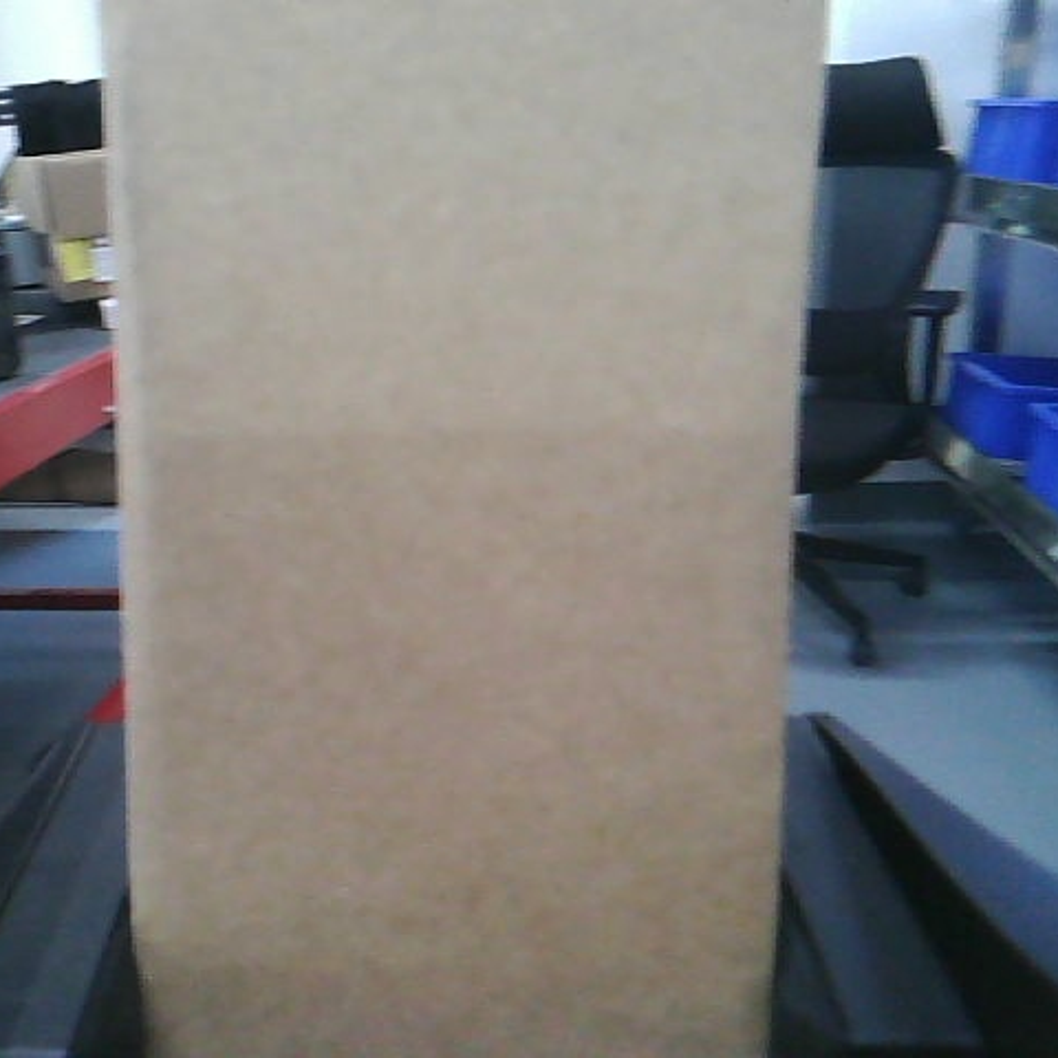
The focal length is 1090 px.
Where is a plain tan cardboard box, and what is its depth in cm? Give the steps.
Pixel: (463, 281)
Edges: (126, 529), (787, 529)
Apparent span = 787 - 126 = 661 px
Real span ≈ 4.7 cm
Depth = focal length · real span / apparent span = 1090 · 4.7 / 661 = 7.8 cm
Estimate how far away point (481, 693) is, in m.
0.077
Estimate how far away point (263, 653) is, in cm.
7.6
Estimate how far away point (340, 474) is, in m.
0.073
